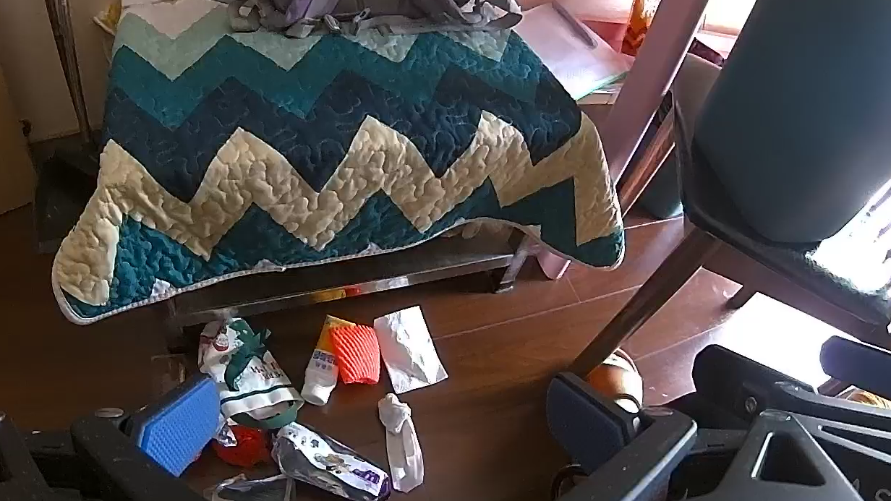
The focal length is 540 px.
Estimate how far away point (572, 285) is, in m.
0.980
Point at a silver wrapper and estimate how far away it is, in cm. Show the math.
Location: (408, 350)
Endpoints: (397, 311), (422, 388)
Size in the image = √((422 − 397)² + (388 − 311)²) = 81 px
Real size ≈ 12.8 cm
Depth = focal length × real size ÷ size in the image = 540 × 12.8 ÷ 81 = 85.3 cm
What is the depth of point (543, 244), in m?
0.814
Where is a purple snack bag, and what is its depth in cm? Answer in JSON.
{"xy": [334, 464], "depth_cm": 68.5}
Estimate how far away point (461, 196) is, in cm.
67.6
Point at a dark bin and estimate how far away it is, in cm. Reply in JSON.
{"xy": [817, 94], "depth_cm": 38.1}
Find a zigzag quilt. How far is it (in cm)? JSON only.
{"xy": [333, 173], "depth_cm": 58.0}
